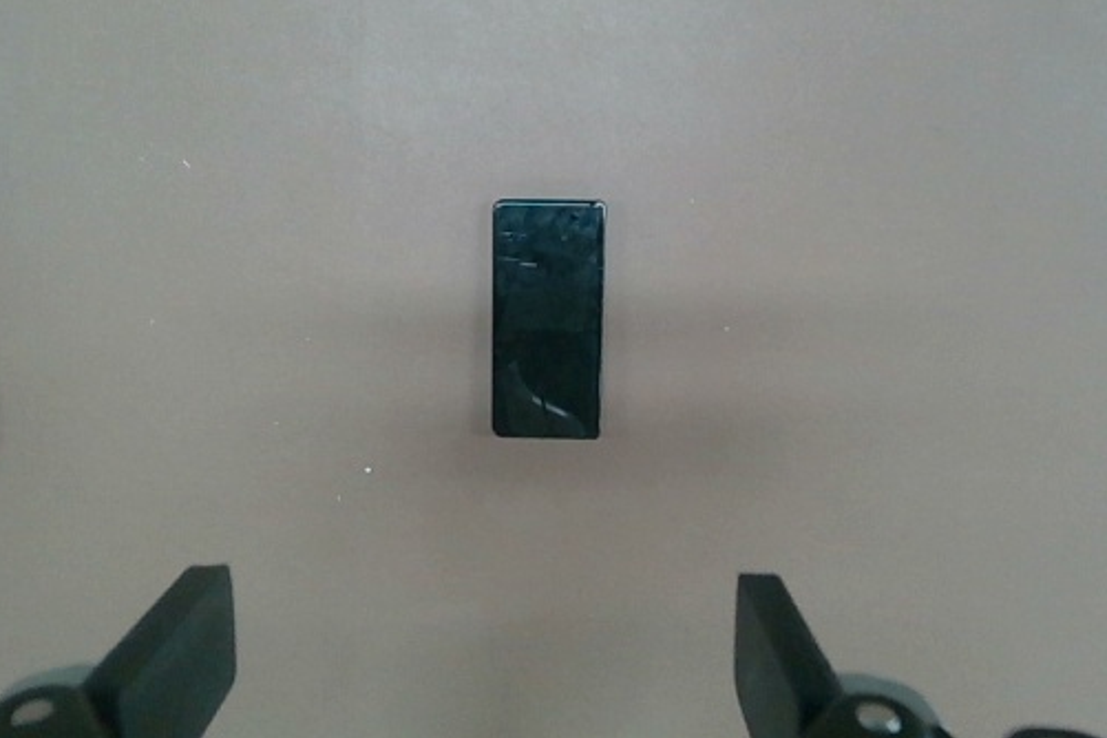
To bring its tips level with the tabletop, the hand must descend forty centimetres.
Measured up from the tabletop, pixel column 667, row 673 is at zero centimetres.
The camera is fifty-five centimetres above the tabletop.
